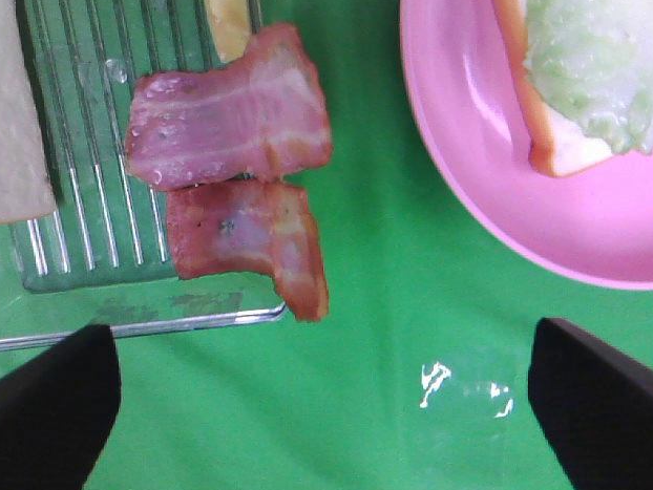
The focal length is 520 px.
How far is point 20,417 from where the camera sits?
0.085 meters

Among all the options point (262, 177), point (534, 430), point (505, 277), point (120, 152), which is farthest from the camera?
point (534, 430)

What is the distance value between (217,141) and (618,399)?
0.551 feet

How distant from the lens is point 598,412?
9.8cm

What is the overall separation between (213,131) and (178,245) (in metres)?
0.055

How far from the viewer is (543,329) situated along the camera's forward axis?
11.7 centimetres

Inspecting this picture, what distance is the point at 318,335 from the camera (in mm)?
251

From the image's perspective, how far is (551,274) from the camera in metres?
0.248

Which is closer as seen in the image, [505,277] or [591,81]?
[591,81]

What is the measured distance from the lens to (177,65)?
0.718 feet

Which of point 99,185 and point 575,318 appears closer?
point 99,185

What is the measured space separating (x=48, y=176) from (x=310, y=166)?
0.135 metres

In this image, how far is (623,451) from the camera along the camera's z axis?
91 mm

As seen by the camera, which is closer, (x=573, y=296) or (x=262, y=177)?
(x=262, y=177)

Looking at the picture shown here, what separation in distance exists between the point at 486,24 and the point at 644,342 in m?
0.171

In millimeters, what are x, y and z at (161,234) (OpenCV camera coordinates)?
(-75, -5, 236)

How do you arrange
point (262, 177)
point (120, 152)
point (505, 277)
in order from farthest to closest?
point (505, 277) → point (120, 152) → point (262, 177)

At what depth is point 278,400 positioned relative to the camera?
0.848 feet

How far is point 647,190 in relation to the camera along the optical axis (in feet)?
0.768

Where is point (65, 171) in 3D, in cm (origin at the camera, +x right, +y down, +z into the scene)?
(-11.5, -3.2, 22.8)

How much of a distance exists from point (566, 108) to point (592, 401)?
0.464ft

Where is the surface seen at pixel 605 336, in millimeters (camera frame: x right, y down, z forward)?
(136, 44, 257)

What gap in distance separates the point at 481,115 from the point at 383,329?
109 millimetres
